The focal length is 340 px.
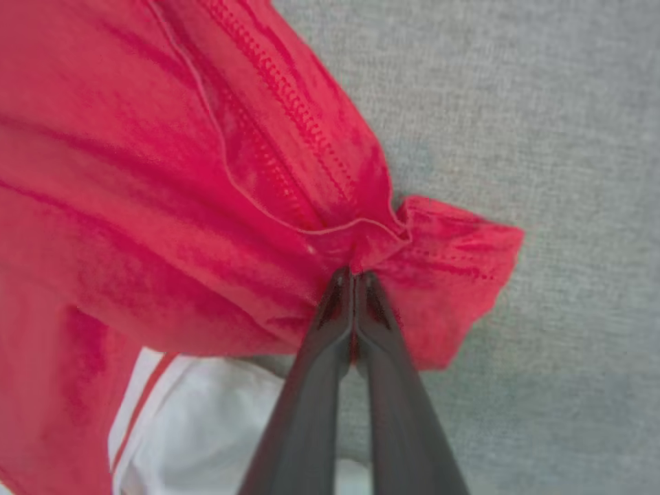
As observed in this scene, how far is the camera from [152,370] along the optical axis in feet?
0.385

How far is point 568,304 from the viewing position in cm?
9.9

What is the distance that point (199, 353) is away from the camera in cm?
11.5

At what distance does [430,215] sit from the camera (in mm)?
97

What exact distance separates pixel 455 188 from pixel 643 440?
10.7 centimetres

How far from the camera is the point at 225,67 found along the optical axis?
0.097 m

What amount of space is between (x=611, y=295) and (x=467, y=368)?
0.048 meters

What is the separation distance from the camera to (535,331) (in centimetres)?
10.2

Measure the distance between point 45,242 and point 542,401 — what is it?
173 millimetres

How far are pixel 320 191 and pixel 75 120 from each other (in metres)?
0.082

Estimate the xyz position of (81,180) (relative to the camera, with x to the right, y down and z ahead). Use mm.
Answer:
(-80, -22, 108)

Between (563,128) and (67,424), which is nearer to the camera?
(563,128)

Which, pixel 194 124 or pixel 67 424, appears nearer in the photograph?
pixel 194 124

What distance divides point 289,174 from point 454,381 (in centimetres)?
8.4

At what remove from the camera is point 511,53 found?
0.089m

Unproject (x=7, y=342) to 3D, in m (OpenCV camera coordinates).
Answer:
(-0.120, 0.035, 0.124)

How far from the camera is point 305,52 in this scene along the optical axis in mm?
94

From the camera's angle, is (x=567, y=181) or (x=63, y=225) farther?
(x=63, y=225)

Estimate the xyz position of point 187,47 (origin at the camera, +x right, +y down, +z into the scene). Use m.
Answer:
(-0.041, -0.058, 0.097)

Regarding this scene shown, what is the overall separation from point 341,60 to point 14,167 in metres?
0.112

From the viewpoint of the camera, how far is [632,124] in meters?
0.089
